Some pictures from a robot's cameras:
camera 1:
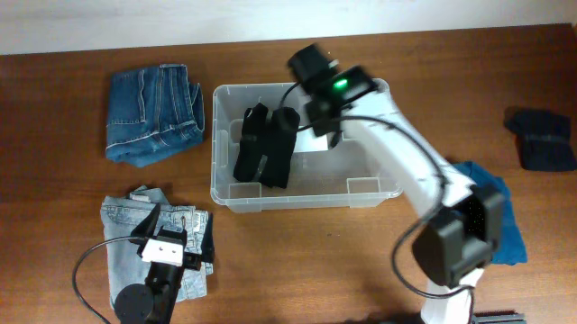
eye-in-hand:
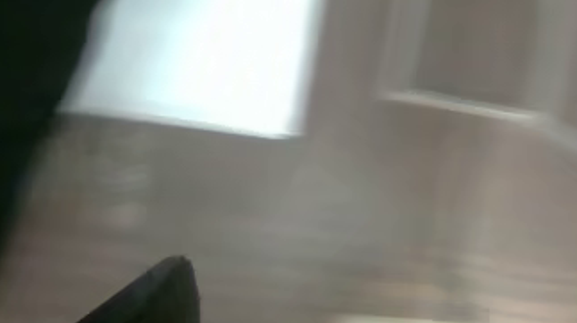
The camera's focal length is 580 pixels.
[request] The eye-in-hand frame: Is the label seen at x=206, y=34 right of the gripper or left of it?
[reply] left
